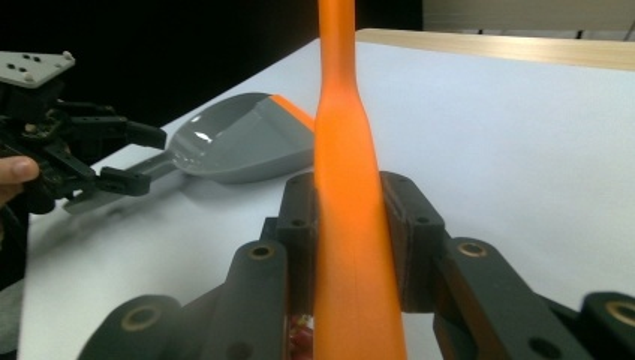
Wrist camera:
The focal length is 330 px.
The 3D distance between point (120, 290) and point (384, 200) comes to 246 mm.
Measured point to point, point (499, 48) and point (602, 113) are 197 mm apart.
Between point (384, 200) and point (120, 290), the one that comes first in depth is point (384, 200).
The distance between the camera and point (499, 48) comes out to 405 mm.
Point (602, 113) sits 245 mm from the camera.
From the lens, point (375, 72) is about 411 mm away.
Given point (364, 210) and point (487, 215), the farther one from the lens is point (487, 215).
